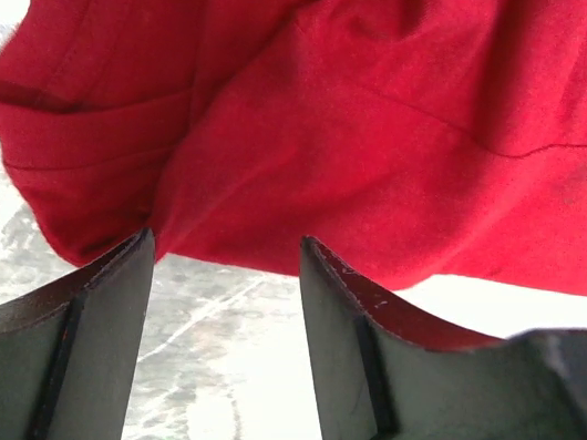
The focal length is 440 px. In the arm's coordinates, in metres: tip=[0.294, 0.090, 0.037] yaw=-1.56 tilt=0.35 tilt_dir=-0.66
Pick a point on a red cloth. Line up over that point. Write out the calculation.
Red cloth: at (373, 89)
Spot straight below the gripper: (216, 209)
Offset right in the image ≈ 0.054 m
Offset up in the image ≈ 0.045 m
Image right, in the arm's axes = (cos(yaw), sin(yaw)) = (cos(-1.56), sin(-1.56)) = (0.011, -1.000)
Image up, in the arm's axes = (-sin(yaw), cos(yaw)) = (1.000, 0.011)
Move = offset right * image right + offset up * image up = 0.054 * (0.011, -1.000) + 0.045 * (1.000, 0.011) = (0.046, -0.054) m
Goal = tip + move = (0.294, 0.090) + (0.046, -0.054) = (0.340, 0.036) m
Length of the move = sqrt(0.046^2 + (-0.054)^2) = 0.071 m
Lined up already (within 0.02 m)? 0.071 >= 0.02, so no
